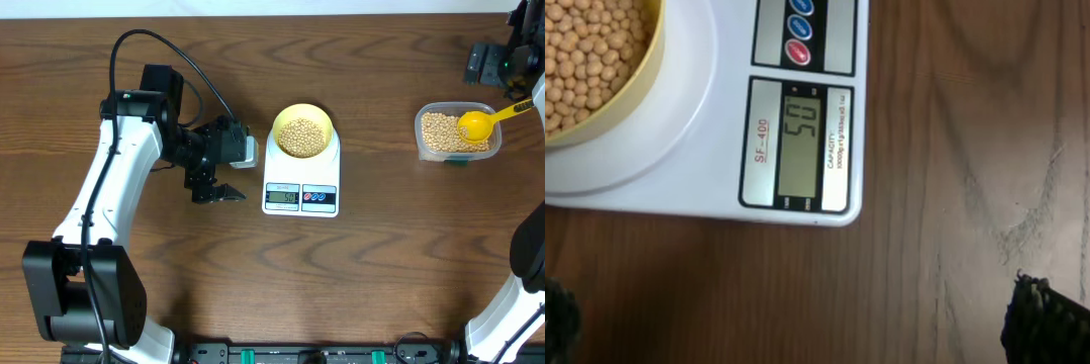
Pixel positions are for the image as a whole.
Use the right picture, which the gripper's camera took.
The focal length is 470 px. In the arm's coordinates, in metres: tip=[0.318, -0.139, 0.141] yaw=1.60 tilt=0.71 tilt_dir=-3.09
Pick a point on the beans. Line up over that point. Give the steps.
Beans: pixel (549, 32)
Going straight down, the gripper lands at: (799, 282)
Offset right in the image: about -0.118 m
Offset up in the image: about 0.114 m
Image right, in the arm's axes = (cos(yaw), sin(yaw)) = (cos(1.60), sin(1.60)) = (-0.029, 1.000)
Image up, in the arm's axes = (-sin(yaw), cos(yaw)) = (-1.000, -0.029)
Move = offset right * image right + offset up * image up = -0.118 * (-0.029, 1.000) + 0.114 * (-1.000, -0.029) = (-0.111, -0.121) m
Target = tip + move = (0.318, -0.139) + (-0.111, -0.121) = (0.207, -0.260) m
Length of the move = sqrt((-0.111)^2 + (-0.121)^2) = 0.164 m
Lined up before the move (within 0.02 m)? 0.164 >= 0.02, so no
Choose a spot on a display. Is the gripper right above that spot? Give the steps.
Display: pixel (799, 139)
Going straight down, the gripper lands at: (799, 282)
Offset right in the image: about 0.000 m
Offset up in the image: about 0.071 m
Image right, in the arm's axes = (cos(yaw), sin(yaw)) = (cos(1.60), sin(1.60)) = (-0.029, 1.000)
Image up, in the arm's axes = (-sin(yaw), cos(yaw)) = (-1.000, -0.029)
Move = offset right * image right + offset up * image up = 0.000 * (-0.029, 1.000) + 0.071 * (-1.000, -0.029) = (-0.071, -0.002) m
Target = tip + move = (0.318, -0.139) + (-0.071, -0.002) = (0.247, -0.141) m
Length of the move = sqrt((-0.071)^2 + (-0.002)^2) = 0.071 m
Lined up (within 0.02 m)? 0.071 >= 0.02, so no
